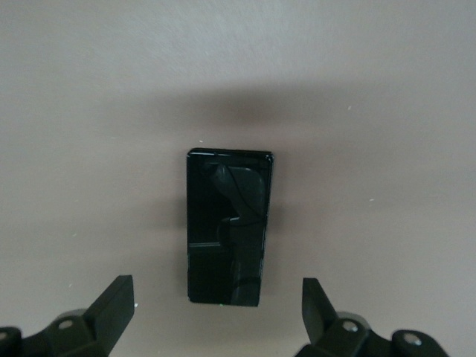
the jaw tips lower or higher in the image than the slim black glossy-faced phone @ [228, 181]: lower
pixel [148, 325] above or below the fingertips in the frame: below
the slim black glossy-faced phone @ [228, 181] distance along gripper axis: 3.2 inches
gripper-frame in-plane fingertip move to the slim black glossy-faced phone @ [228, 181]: 0.1 inches to the right, 1.9 inches up
